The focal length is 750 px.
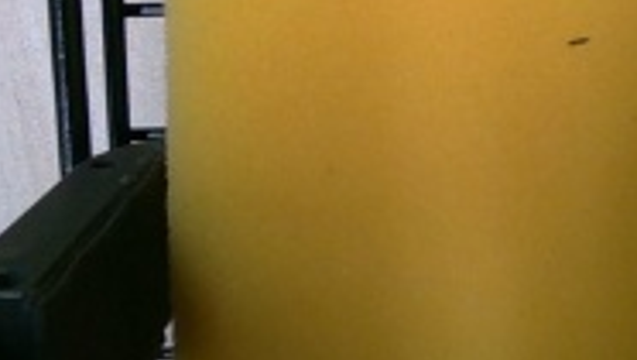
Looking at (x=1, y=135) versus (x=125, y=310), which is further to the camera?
(x=1, y=135)

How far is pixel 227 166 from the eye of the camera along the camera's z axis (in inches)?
2.76

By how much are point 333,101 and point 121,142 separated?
54mm

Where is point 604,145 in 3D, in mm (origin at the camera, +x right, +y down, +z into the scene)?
(26, -3, 65)

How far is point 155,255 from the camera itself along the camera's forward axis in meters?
0.085

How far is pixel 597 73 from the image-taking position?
0.210 feet

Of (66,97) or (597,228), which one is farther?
(66,97)

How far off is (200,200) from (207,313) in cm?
1.1

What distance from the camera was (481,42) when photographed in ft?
0.209

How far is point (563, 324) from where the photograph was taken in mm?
69

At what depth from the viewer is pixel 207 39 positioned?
0.068 metres

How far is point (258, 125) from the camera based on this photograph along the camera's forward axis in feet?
0.224

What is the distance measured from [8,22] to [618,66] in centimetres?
12.2

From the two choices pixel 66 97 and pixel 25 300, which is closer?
pixel 25 300

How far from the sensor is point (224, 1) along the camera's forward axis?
6.6 centimetres

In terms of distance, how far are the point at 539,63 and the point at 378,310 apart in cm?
2.7

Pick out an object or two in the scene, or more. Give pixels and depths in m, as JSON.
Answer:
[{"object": "sponge", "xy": [494, 111], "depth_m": 0.065}]

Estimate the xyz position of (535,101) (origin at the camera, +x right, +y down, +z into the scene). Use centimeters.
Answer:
(1.9, -0.7, 6.5)
